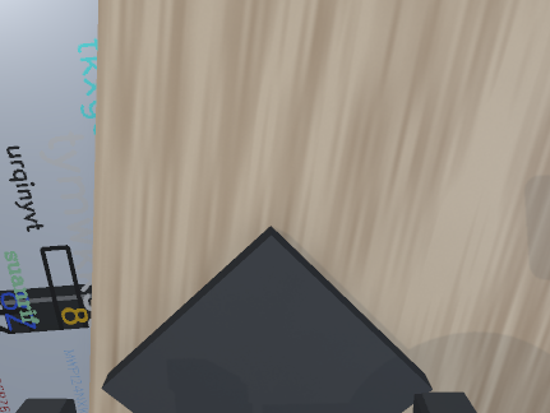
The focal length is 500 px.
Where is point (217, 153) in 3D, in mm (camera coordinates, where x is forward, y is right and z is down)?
(145, -17, -16)

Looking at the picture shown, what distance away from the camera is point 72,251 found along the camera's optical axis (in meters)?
0.154

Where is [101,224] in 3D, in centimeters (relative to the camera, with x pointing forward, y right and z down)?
(15.1, -5.3, 0.6)

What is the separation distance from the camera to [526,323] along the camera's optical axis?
0.166 metres

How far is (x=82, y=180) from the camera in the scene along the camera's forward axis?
0.147 metres

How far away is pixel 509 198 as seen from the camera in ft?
0.496

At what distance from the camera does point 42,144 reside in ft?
0.470

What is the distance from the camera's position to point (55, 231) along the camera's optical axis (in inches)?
5.98

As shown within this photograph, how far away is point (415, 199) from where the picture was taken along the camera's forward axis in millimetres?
151

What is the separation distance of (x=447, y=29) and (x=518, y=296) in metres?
0.088

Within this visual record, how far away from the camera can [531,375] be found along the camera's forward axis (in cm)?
17.2
